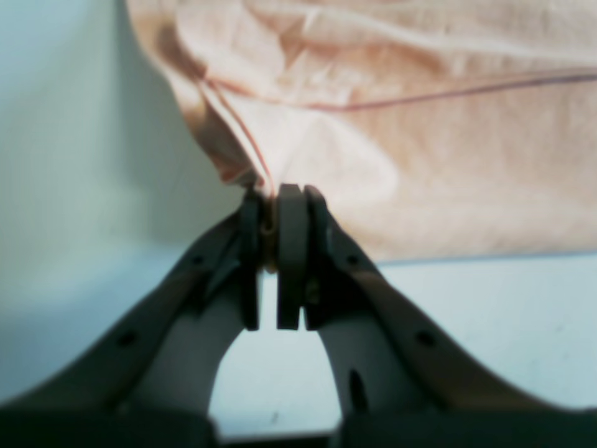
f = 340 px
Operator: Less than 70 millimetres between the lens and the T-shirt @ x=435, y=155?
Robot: no
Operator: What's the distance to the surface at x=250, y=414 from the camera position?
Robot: around 169 millimetres
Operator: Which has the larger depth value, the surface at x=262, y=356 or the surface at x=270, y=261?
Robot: the surface at x=262, y=356
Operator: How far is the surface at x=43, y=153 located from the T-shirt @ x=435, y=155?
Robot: around 193 millimetres
